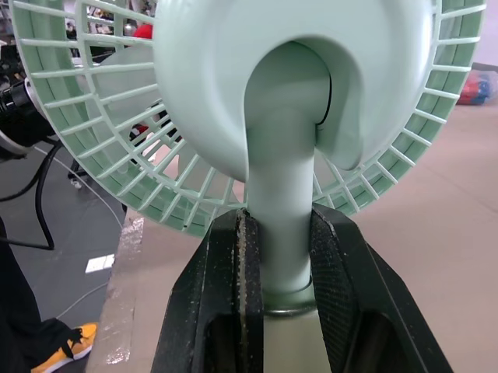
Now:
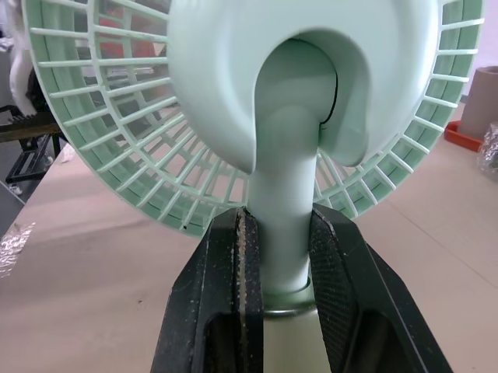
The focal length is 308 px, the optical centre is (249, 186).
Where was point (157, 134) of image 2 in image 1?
moved
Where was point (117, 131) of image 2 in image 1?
moved
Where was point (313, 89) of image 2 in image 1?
moved
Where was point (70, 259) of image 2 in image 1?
[183, 250]
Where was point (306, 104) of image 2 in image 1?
moved
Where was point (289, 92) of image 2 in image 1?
moved
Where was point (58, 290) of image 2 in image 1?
hidden
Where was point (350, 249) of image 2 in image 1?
on the gripper
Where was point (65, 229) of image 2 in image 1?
hidden
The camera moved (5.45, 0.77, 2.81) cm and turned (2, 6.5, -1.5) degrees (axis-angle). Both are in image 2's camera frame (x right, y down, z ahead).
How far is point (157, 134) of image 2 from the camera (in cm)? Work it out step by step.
Same point in image 1: it moved, so can't triangulate
Depth ≈ 10.5 cm
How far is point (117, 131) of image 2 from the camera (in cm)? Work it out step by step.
Same point in image 1: it moved, so can't triangulate
Depth ≈ 10.0 cm
